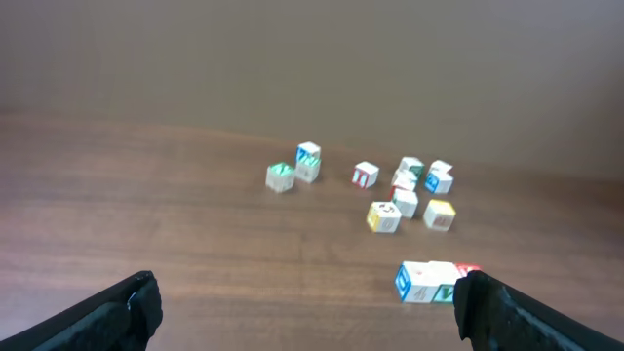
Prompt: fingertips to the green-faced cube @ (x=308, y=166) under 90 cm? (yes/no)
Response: yes

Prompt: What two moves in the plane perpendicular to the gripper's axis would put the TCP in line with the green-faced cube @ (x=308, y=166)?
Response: left: 0.6 cm; down: 12.9 cm

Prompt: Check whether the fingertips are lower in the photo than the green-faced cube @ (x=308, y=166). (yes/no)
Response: yes

